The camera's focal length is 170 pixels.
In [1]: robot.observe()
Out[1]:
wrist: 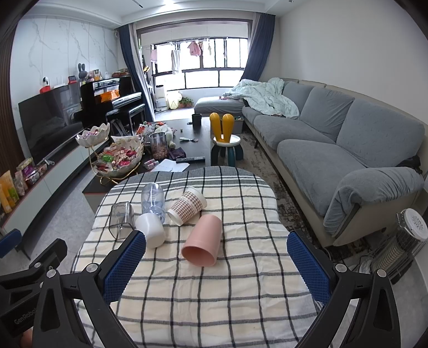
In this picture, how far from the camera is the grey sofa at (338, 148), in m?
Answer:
1.09 m
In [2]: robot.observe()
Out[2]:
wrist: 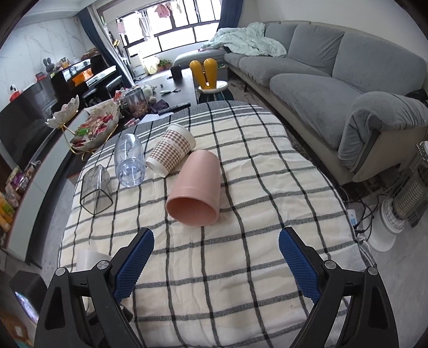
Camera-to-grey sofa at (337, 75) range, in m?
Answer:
0.89 m
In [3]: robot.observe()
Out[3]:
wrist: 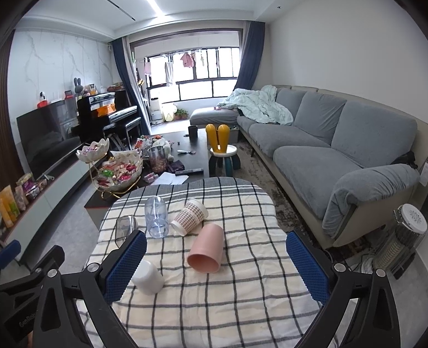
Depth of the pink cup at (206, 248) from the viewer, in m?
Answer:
0.33 m
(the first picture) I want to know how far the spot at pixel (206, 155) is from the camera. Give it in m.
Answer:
0.98 m
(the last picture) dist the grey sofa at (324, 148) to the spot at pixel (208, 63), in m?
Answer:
4.07 m
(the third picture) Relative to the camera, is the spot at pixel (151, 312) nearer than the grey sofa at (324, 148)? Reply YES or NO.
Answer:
YES
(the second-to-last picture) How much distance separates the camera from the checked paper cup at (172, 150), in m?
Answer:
0.31 m
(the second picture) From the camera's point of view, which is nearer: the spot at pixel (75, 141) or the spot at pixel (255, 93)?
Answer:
the spot at pixel (75, 141)
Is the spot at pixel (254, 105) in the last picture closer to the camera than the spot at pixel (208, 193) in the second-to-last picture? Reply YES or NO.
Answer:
NO
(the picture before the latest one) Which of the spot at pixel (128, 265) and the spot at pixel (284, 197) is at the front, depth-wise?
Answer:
the spot at pixel (128, 265)
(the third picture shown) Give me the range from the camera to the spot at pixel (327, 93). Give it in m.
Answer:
1.38 m
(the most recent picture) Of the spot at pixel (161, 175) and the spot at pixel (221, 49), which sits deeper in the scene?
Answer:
the spot at pixel (221, 49)
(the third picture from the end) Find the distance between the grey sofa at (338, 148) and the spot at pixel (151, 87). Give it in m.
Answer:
4.46 m
